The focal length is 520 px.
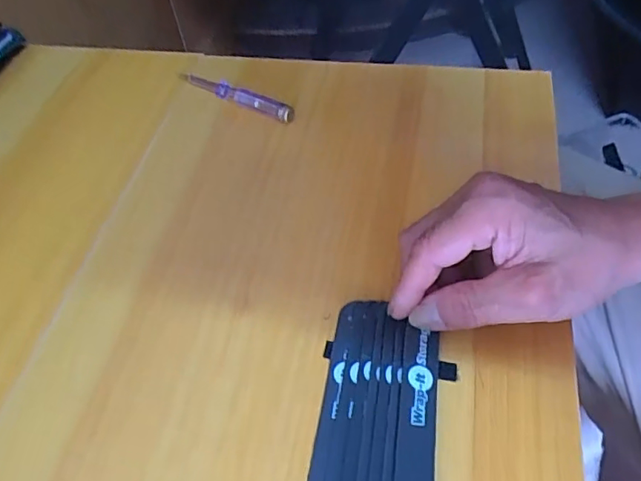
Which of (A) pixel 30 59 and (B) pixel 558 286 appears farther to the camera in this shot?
(A) pixel 30 59

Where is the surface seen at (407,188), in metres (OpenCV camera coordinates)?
(0.084, -0.050, 0.506)

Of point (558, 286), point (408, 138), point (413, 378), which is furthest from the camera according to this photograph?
point (408, 138)

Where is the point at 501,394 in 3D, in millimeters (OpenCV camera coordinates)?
(93, 79, 269)

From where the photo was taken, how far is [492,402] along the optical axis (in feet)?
0.877

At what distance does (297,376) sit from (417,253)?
93 millimetres

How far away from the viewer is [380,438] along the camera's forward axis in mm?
259

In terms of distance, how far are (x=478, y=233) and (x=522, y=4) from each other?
1.339 m

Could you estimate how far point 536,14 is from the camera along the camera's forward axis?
136.6cm

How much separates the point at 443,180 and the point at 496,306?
265 millimetres

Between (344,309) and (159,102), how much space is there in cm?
35.3

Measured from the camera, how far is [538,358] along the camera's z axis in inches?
10.90

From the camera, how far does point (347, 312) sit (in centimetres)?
30.1

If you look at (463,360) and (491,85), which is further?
(491,85)

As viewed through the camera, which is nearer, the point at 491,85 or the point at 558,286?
the point at 558,286

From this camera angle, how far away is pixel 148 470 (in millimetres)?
261

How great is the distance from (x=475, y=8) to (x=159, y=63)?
1.025 meters

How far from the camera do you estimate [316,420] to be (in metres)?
0.269

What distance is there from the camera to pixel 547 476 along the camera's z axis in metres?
0.250

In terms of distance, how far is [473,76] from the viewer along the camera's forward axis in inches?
16.98

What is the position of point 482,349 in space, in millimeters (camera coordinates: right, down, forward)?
(87, 58, 282)

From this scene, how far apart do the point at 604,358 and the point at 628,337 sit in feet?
0.095

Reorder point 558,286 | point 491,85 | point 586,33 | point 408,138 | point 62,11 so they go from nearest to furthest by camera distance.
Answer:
point 558,286, point 491,85, point 408,138, point 62,11, point 586,33
